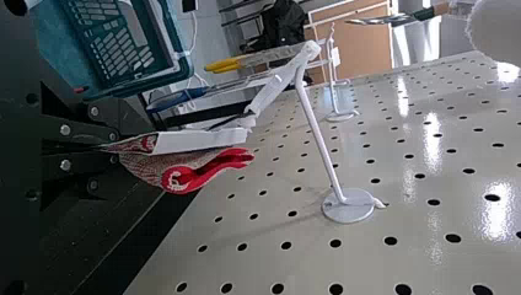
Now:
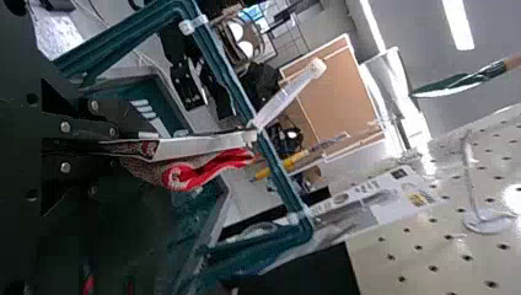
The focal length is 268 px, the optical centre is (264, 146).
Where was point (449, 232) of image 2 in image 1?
hidden
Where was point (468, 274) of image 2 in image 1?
[300, 138]
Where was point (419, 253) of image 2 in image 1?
[285, 129]
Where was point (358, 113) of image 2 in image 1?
hidden
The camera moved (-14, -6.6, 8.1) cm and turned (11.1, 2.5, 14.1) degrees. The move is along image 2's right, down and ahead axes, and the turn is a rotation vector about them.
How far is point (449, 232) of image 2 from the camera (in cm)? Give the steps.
Match in image 1: hidden, so can't triangulate
Depth ≈ 26.8 cm
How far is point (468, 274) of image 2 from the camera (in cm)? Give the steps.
Match in image 1: (300, 138)
Lens distortion: small
With the camera's turn undone = (300, 138) rotated by (-11.1, -2.5, -14.1) degrees = (292, 182)
Disparity in x = 292 − 468 = -176 px
Pixels from centre = 292 − 264 = 28 px
Depth = (focal length × move right − pixels from centre × move ahead) / disparity = (268 × (-14) − 28 × 8.1) / (-176) = (-3752 − 226.8) / (-176) = -3978.8 / (-176) = 22.6 cm
